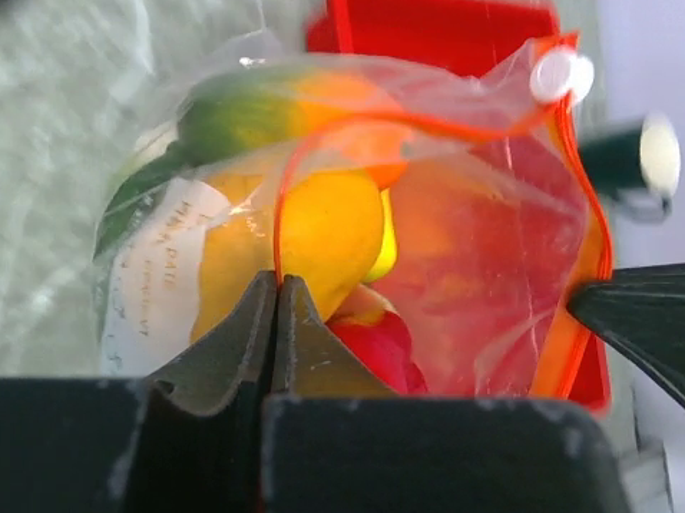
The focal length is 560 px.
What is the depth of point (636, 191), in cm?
62.4
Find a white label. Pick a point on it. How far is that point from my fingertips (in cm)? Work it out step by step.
Where the fingertips would meet: at (283, 286), depth: about 14.9 cm
White label: at (154, 295), depth: about 16.4 cm
Forward = object depth - fingertip depth = 16.4 - 14.9 = 1.5 cm
Right of the fingertips: about -3.9 cm
Down from the fingertips: about 0.4 cm
Total distance = sqrt(forward^2 + right^2 + down^2) = sqrt(1.5^2 + (-3.9)^2 + 0.4^2) = 4.2 cm
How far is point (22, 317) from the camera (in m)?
0.38
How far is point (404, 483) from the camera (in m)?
0.03
